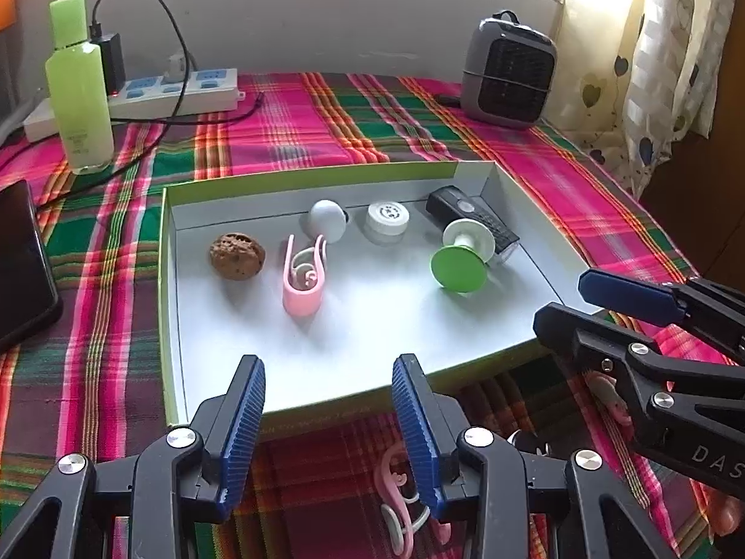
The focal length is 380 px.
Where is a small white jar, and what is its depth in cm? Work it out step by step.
Position in the image: (387, 218)
Endpoints: (364, 222), (408, 222)
Apparent size = 408 - 364 = 44 px
Actual size ~ 2.7 cm
Distance = focal length * actual size / apparent size = 380 * 2.7 / 44 = 23.3 cm
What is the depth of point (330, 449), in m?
0.151
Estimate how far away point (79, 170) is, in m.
0.269
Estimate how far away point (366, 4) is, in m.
0.481
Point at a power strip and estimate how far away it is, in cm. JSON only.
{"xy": [209, 99], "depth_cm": 35.0}
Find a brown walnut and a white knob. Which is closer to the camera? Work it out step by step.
Brown walnut: at (237, 255), depth ~ 19.3 cm
White knob: at (328, 218), depth ~ 22.1 cm
Compare the depths: 19.3 < 22.1
Closer to the camera: brown walnut
